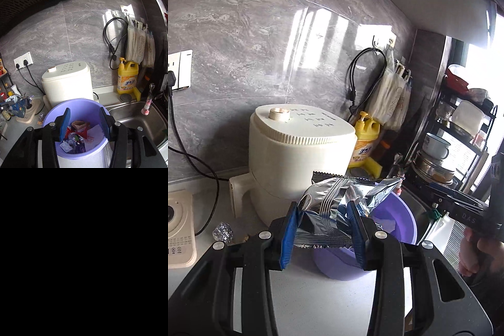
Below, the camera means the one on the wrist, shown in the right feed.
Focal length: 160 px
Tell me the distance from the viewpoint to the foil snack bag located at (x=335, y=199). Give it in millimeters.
125

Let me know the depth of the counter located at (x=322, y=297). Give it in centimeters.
24.4

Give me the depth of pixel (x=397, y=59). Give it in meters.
0.560

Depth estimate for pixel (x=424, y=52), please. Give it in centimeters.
53.8

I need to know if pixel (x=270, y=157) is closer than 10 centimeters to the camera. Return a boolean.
false

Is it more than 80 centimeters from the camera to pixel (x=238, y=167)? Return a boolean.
false

